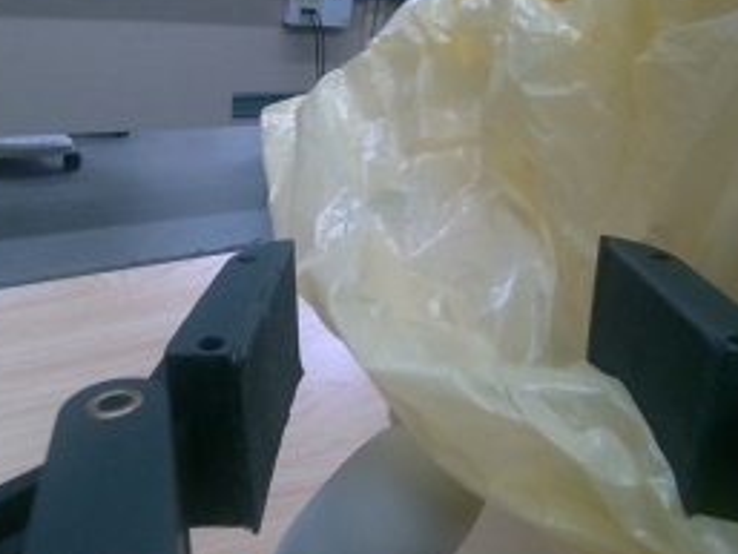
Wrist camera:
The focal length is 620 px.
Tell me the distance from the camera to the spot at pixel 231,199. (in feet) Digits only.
6.3
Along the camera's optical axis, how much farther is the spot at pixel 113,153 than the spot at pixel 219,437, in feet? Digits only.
6.5
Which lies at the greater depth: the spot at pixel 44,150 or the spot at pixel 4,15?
spot at pixel 44,150
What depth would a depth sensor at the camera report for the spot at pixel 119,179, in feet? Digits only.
6.3
